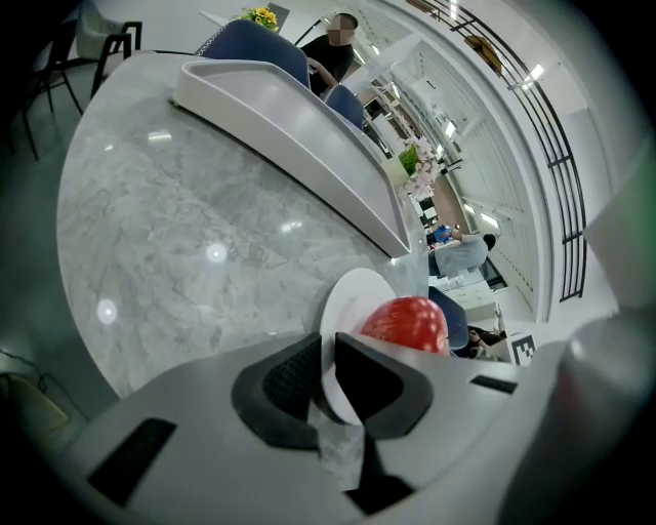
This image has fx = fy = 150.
What is the distance between the camera and the spot at (343,123), in centimeters? Answer: Approx. 27.6 centimetres
distance camera the spot at (321,204)
(in centimeters) Answer: Approx. 16.5 centimetres
Given 10 centimetres, is the spot at (209,299) nearer the camera than that? Answer: Yep
what's the real distance the spot at (321,204) to the spot at (398,277)
(in centimeters) Answer: Approx. 19.3 centimetres
